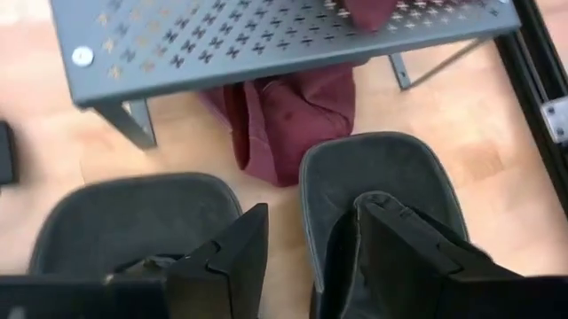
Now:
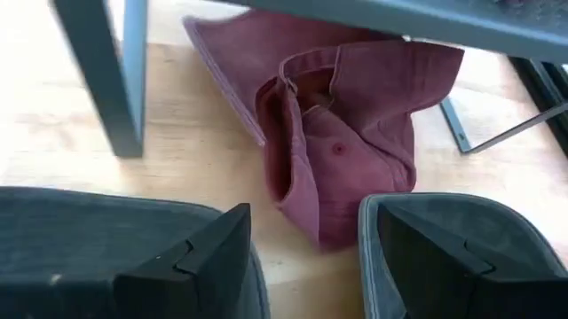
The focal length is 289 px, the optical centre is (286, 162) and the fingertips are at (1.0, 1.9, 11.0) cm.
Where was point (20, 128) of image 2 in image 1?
[78, 144]
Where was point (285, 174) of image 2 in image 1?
[246, 149]
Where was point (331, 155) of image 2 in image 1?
[283, 121]
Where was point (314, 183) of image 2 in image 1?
[269, 148]
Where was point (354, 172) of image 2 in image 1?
[301, 130]
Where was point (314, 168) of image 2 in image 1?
[271, 133]
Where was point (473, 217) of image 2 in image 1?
[393, 147]
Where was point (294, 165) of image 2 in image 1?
[251, 144]
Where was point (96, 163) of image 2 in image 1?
[130, 156]
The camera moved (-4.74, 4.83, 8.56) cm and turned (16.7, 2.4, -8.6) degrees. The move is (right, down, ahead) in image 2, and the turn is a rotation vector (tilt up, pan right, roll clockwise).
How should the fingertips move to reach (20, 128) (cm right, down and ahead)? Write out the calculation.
In image 1: (78, 144)
Lens distortion: small
Without the rotation = (78, 144) rotated by (-16.7, -2.4, 8.6) degrees = (56, 196)
Shift in y = 196 - 128 = 68 px
Pixels from centre = 196 - 162 = 34 px
Depth = (focal length * move down - pixels from centre * move ahead) / shift = (289 * 4.83 - 34 * 8.56) / 68 = (1395.87 - 291.04) / 68 = 1104.83 / 68 = 16.2 cm
Right of the camera ~ -15.1 cm
Down from the camera ~ -2.0 cm
Offset = (right, down, depth) - fingertips = (-15.1, -2.0, 16.2) - (1.0, 1.9, 11.0) = (-16.1, -3.9, 5.2) cm
If I closed now, would that point be between the fingertips? no
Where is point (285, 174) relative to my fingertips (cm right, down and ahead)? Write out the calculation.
In image 1: (246, 149)
Lens distortion: small
Without the rotation = (246, 149) rotated by (-16.7, -2.4, 8.6) degrees = (228, 228)
Shift in x = 228 - 285 = -57 px
Pixels from centre = 228 - 286 = -58 px
Depth = (focal length * move right - pixels from centre * move ahead) / shift = (289 * (-4.74) - (-58) * 8.56) / (-57) = (-1369.86 - (-496.48)) / (-57) = -873.38 / (-57) = 15.3 cm
Right of the camera = (x - centre x) * depth / focal length = (285 - 286) * 15.3 / 289 = -0.1 cm
Down from the camera = (y - centre y) * depth / focal length = (174 - 162) * 15.3 / 289 = 0.6 cm
Offset = (right, down, depth) - fingertips = (-0.1, 0.6, 15.3) - (1.0, 1.9, 11.0) = (-1.1, -1.3, 4.3) cm
If I closed now, would that point be between the fingertips? no
